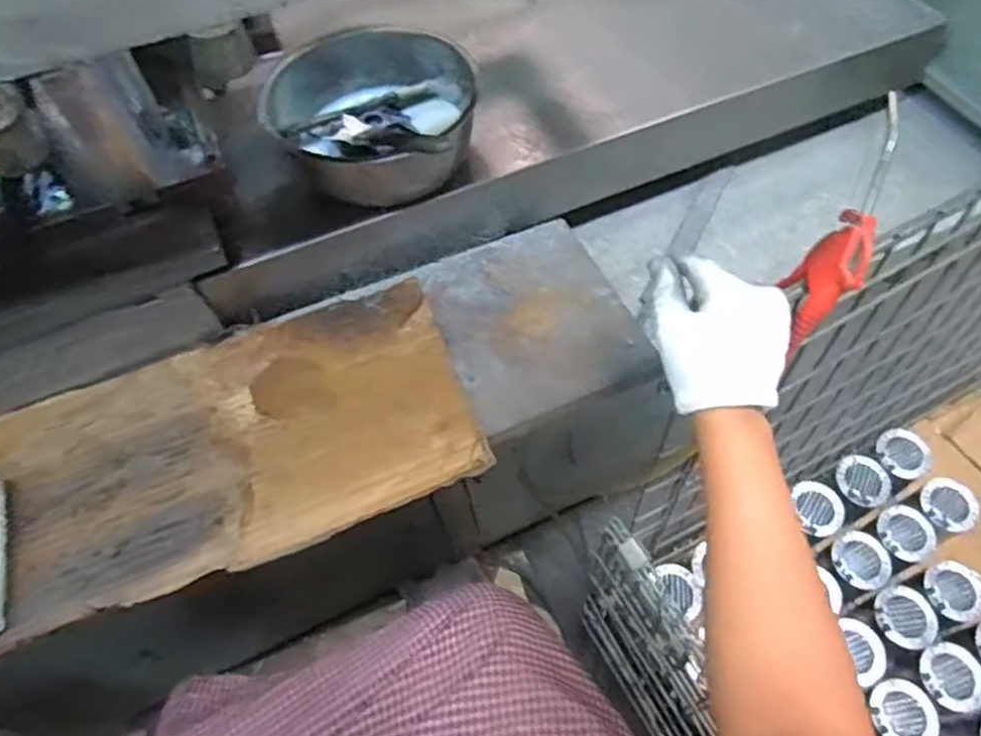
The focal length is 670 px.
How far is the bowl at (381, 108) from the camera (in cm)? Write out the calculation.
Endpoints: (259, 119), (473, 119)
Real size ≈ 20.0 cm
Size in the image = 473 − 259 = 214 px
Distance = focal length × real size / size in the image = 670 × 20.0 / 214 = 62.6 cm
